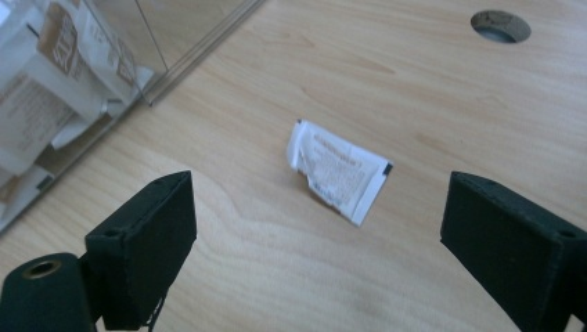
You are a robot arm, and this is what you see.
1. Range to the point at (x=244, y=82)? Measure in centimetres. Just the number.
23.7
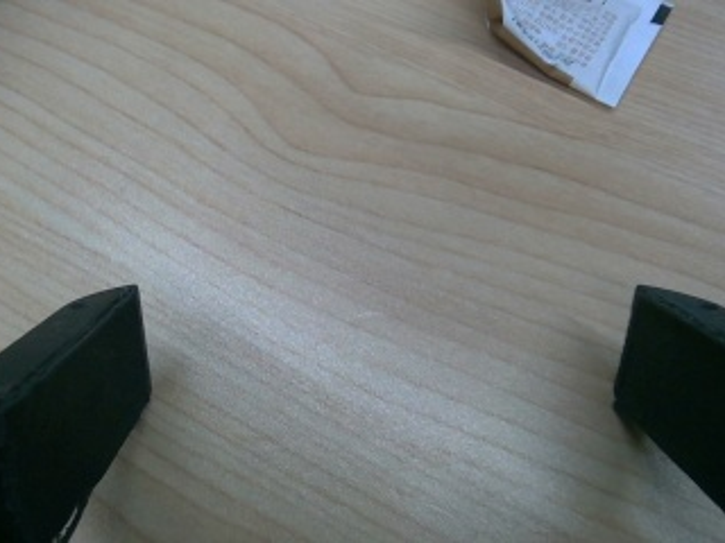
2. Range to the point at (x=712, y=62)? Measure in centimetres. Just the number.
14.2
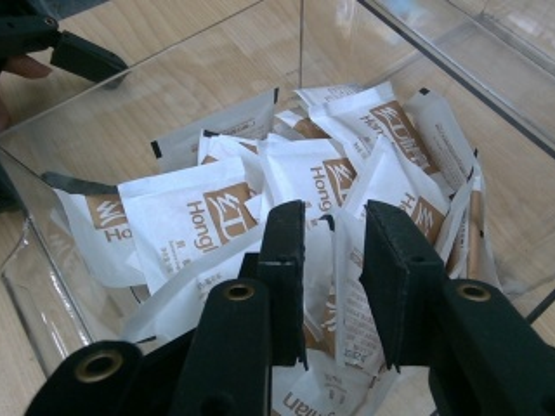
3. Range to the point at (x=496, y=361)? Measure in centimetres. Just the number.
5.1
